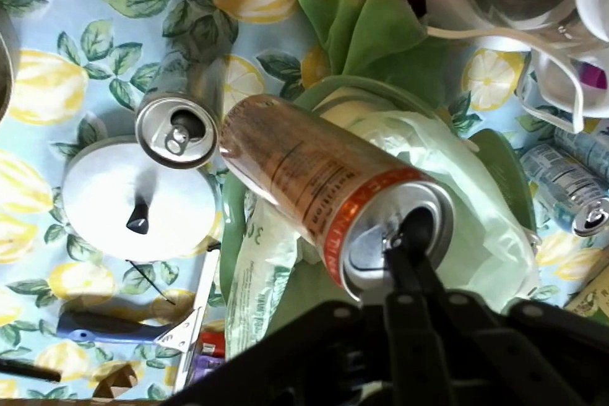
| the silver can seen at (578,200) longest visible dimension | 12.4 cm |
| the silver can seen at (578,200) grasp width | 6.0 cm |
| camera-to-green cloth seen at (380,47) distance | 40.4 cm |
